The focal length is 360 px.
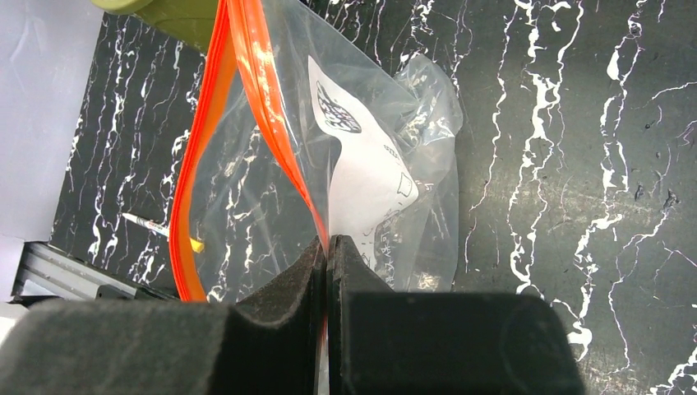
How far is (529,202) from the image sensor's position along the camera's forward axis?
0.33 meters

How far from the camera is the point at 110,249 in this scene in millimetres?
537

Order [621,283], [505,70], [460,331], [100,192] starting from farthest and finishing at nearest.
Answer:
[100,192], [505,70], [621,283], [460,331]

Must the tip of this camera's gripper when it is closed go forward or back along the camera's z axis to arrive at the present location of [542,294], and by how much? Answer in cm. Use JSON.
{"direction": "forward", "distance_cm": 16.5}

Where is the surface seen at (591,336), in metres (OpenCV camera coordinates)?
(0.204, 0.113, 0.297)

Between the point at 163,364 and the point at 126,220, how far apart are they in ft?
1.95

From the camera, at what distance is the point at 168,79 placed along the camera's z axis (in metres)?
0.53

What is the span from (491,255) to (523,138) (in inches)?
4.50

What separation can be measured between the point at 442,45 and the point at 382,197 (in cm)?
26.9

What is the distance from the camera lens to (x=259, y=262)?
431mm

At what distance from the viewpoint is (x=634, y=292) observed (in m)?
0.29

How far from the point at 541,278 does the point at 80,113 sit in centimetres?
73.2

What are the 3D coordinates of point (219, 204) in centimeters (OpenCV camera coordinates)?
(-16.9, 0.4, 46.3)

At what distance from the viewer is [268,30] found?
4.30 inches

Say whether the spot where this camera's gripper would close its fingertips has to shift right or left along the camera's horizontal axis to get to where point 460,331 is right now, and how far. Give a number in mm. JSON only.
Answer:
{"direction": "right", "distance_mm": 18}

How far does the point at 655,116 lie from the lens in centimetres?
29.7

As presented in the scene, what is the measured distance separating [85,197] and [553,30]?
0.69 m

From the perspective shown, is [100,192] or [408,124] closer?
[408,124]

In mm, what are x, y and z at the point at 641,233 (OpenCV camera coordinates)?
(242, 27, 291)

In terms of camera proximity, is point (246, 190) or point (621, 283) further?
point (246, 190)

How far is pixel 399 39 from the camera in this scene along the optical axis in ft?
1.29

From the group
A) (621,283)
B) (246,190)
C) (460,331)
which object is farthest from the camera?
(246,190)

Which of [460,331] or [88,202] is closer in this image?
[460,331]

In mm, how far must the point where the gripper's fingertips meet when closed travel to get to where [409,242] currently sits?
228

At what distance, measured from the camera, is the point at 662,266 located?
11.17 inches

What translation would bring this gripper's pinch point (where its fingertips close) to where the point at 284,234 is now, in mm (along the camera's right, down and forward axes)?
(-67, 23, 272)

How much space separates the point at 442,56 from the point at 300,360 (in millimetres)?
368
